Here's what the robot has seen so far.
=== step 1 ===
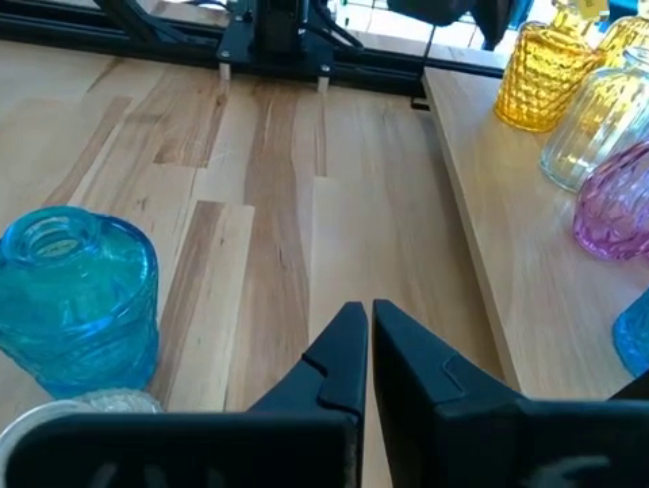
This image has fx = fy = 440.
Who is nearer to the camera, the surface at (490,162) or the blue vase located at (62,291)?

The blue vase located at (62,291)

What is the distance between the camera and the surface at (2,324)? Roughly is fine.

16cm

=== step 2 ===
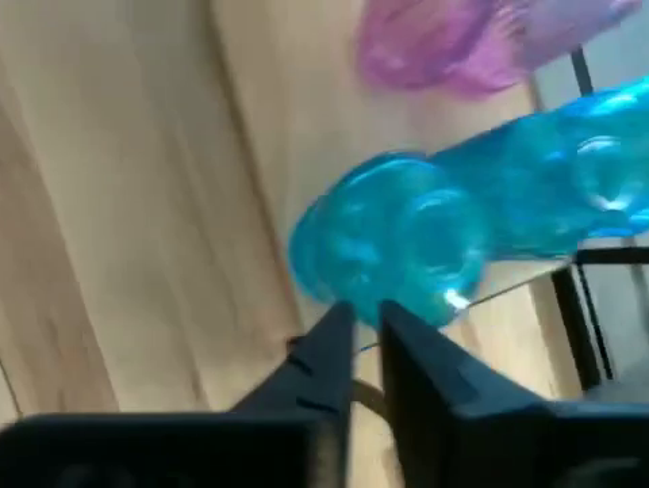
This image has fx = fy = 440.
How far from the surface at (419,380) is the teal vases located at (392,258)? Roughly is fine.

8cm

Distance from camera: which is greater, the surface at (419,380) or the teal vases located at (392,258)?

The teal vases located at (392,258)

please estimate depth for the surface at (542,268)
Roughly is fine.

29cm

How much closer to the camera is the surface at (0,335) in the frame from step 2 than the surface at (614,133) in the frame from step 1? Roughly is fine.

8cm

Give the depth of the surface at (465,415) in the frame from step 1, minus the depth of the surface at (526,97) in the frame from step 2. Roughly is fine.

-25cm

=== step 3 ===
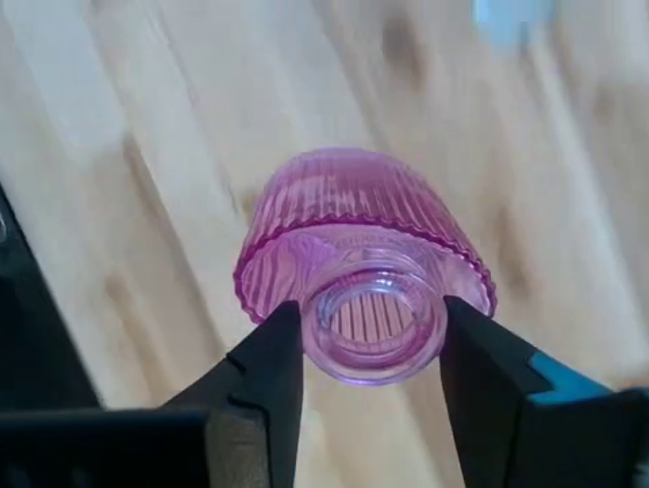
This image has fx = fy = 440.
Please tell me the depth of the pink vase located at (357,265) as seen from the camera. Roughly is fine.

10cm

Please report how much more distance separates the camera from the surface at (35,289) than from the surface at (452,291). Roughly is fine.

17cm

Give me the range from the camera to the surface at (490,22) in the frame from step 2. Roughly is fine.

21cm

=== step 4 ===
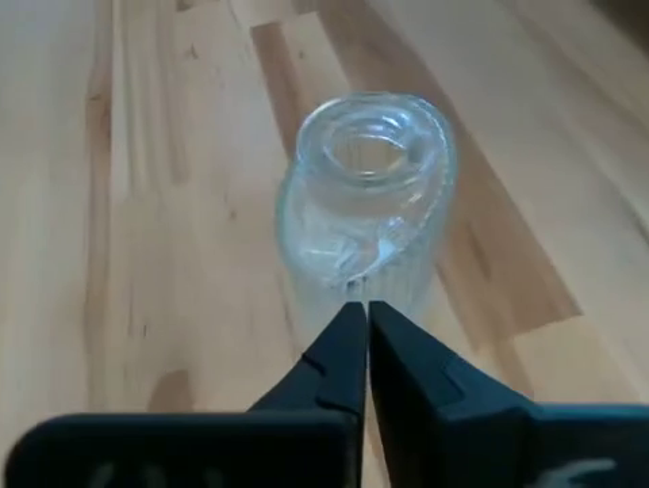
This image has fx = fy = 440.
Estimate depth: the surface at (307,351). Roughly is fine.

8cm

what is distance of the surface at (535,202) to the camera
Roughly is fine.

19cm

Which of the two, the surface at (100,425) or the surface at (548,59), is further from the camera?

The surface at (548,59)

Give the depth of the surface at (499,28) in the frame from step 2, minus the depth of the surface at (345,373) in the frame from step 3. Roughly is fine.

11cm

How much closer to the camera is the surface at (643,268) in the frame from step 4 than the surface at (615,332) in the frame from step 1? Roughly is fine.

7cm

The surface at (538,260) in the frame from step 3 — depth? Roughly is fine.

23cm

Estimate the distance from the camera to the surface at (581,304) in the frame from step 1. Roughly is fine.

26cm

